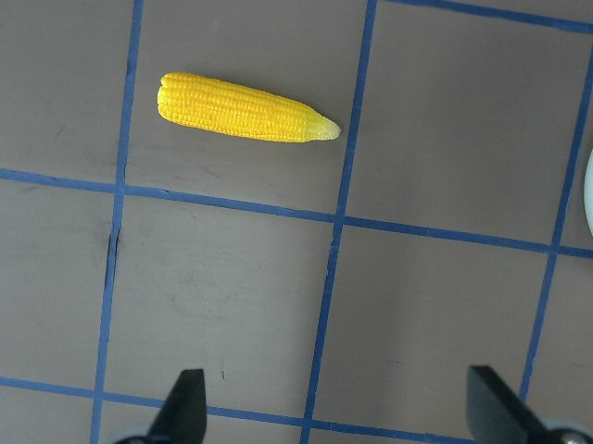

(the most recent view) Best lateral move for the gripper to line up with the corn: left.
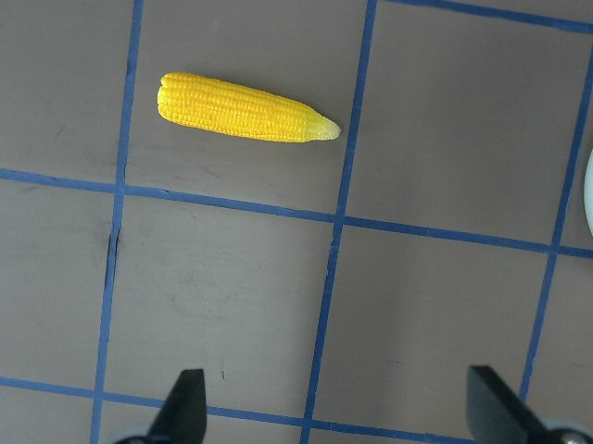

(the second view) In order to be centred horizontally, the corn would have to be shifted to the right.
